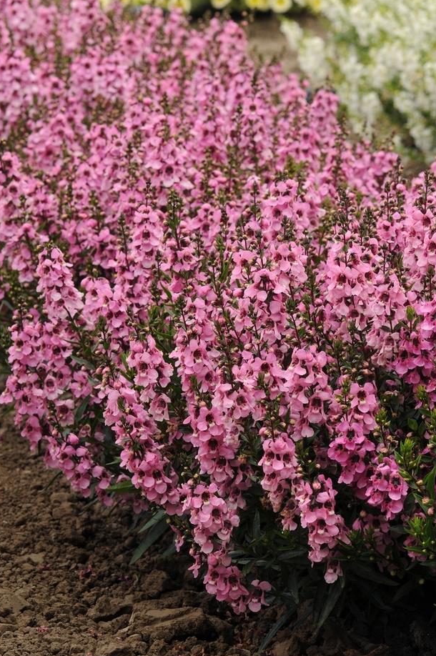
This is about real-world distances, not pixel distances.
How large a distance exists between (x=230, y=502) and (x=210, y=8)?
11.4 metres

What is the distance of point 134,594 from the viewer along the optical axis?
15.3 ft

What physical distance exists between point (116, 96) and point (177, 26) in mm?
1784

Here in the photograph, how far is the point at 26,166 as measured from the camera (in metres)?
5.86

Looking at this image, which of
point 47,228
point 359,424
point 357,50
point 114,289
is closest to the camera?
point 359,424

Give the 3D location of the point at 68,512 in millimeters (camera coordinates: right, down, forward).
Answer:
(-701, 866, 5211)

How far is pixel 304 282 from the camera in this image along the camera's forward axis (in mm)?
4137

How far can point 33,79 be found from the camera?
6618 millimetres

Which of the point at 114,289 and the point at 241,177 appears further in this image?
the point at 241,177

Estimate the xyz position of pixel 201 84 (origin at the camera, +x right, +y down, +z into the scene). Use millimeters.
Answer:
(-93, -1408, 6410)

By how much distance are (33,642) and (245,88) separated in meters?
3.37

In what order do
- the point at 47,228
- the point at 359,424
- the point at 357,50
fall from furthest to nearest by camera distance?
the point at 357,50
the point at 47,228
the point at 359,424

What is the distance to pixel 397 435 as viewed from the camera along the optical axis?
3.99 m

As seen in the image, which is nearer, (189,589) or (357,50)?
(189,589)

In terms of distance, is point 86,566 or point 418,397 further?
point 86,566

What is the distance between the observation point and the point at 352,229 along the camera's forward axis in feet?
14.6

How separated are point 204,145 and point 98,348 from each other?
1473 mm

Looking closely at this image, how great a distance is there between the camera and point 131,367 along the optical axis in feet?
13.6

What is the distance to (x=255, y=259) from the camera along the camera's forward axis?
3953mm

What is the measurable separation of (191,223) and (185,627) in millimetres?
1749

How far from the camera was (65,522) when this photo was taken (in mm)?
5137

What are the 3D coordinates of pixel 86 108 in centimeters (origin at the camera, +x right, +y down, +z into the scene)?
(-83, -139, 701)

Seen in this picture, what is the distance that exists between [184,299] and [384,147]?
231cm
